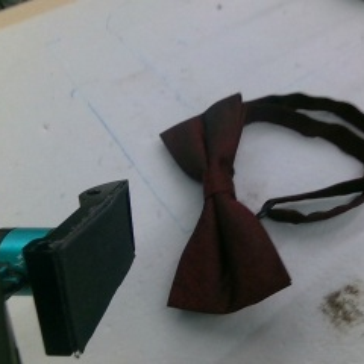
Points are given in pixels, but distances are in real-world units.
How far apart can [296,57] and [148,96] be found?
118 millimetres

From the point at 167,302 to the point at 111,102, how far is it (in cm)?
14.8

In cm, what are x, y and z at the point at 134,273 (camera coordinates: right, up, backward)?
(-2.4, -4.8, -17.6)

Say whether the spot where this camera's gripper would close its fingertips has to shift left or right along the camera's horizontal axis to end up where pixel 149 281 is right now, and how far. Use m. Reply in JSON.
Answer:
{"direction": "left", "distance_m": 0.042}

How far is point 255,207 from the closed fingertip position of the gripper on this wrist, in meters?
0.076

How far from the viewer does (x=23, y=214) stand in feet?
0.677

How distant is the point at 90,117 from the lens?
0.791ft

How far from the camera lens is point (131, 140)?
0.737ft

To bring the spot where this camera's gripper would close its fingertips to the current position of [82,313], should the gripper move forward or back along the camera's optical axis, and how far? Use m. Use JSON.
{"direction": "back", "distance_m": 0.044}

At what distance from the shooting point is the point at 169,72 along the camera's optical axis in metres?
0.255

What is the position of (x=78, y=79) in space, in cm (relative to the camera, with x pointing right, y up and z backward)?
(-7.7, 7.8, -26.4)

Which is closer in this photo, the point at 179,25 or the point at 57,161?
the point at 57,161

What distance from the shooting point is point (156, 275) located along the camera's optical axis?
0.570 feet

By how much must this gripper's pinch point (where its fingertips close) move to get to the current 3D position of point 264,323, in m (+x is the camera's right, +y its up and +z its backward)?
(0.013, -0.060, -0.041)

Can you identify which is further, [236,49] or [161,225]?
[236,49]

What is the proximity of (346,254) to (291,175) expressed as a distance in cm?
5.5

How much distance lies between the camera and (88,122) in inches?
9.41

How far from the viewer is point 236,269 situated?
0.144 meters

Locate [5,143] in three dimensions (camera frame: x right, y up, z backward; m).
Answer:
(-0.116, 0.026, -0.239)

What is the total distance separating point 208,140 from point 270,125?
5.4 cm

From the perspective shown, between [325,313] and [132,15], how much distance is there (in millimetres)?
282

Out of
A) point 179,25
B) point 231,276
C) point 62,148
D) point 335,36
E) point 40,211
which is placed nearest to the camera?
point 231,276

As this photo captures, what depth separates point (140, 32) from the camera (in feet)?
0.940

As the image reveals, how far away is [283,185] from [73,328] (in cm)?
15.0

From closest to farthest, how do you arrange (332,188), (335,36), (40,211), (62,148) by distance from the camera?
(332,188)
(40,211)
(62,148)
(335,36)

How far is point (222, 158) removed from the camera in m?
0.175

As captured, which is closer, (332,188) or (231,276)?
(231,276)
